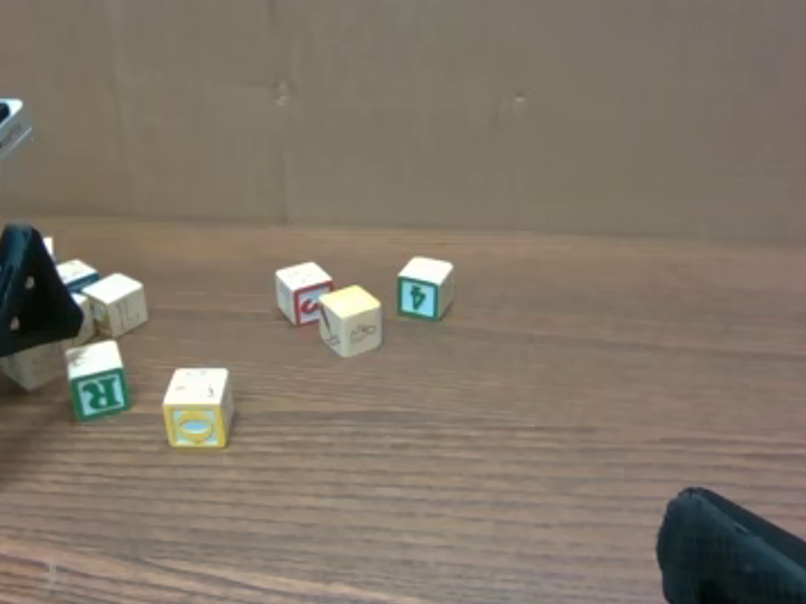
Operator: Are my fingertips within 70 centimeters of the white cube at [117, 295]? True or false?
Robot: true
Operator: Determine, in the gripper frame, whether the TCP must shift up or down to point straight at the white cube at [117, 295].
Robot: down
